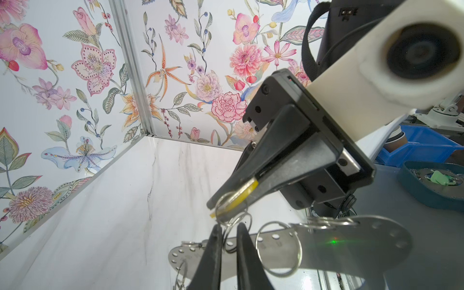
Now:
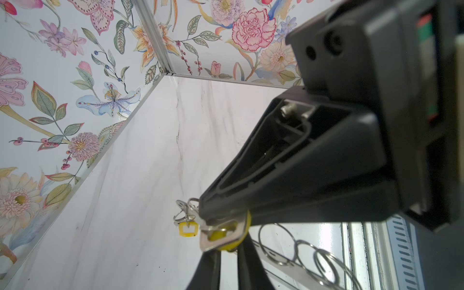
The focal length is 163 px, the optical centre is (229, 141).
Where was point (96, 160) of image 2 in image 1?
[39, 222]
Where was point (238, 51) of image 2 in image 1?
[216, 121]
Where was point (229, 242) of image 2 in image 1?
moved
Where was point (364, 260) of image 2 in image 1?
out of view
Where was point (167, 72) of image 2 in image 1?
[147, 133]
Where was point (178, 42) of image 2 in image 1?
[163, 110]
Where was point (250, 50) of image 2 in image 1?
[226, 121]
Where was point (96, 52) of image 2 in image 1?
[82, 109]
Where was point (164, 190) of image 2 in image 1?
[123, 258]
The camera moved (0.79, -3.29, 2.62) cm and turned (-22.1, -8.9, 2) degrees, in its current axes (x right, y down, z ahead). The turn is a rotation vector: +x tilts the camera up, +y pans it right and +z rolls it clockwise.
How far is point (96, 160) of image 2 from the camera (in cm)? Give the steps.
In image 1: (39, 222)
Lens distortion: small
Corrected for the turn = (39, 222) rotated by (22.1, 8.9, -2) degrees = (105, 152)
Shift in x = 105 - 96 = 9 px, too small to triangulate
Estimated depth: about 55.2 cm
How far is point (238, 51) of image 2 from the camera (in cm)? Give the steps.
In image 1: (216, 121)
Lens distortion: small, but non-square pixels can throw off triangulation
Estimated depth: about 65.2 cm
